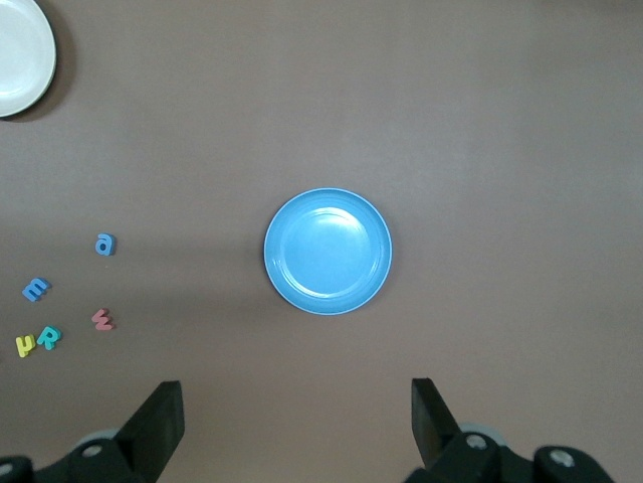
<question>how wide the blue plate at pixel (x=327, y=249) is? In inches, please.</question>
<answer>7.7 in</answer>
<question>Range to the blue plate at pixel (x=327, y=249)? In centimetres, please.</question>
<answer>62.0 cm</answer>
